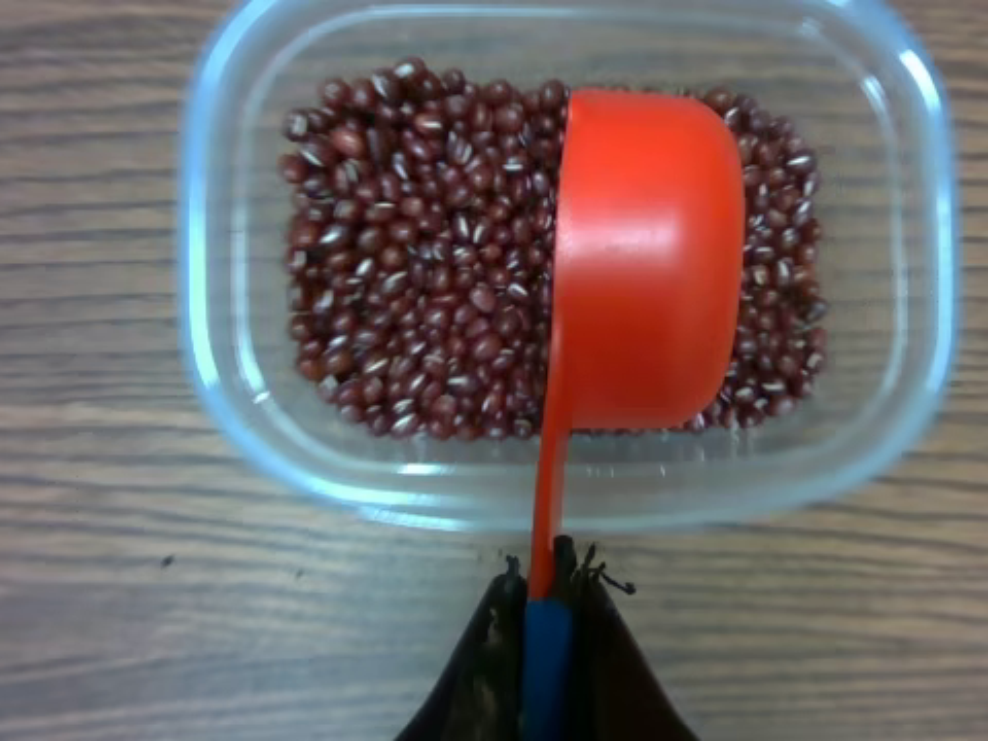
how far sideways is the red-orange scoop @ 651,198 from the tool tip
1.2 cm right
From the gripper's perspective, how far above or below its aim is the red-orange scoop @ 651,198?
5.3 cm up
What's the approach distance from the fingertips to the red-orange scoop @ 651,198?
~2.8 cm
